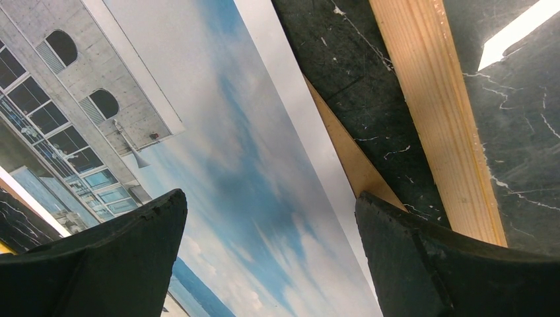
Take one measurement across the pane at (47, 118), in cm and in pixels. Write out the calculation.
Physical span: about 1.5 cm
Edge pixels: (41, 108), (54, 128)
Span in pixels = sqrt((54 - 41)^2 + (128 - 108)^2) = 24 px
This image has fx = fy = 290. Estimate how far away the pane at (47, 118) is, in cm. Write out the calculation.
Depth = focal length * physical span / span in pixels = 290 * 1.5 / 24 = 18.1 cm
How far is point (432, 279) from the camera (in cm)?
7.7
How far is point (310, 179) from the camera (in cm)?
15.4
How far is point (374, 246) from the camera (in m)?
0.122
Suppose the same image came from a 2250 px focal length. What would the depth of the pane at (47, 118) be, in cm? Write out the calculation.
Depth = focal length * physical span / span in pixels = 2250 * 1.5 / 24 = 140.6 cm
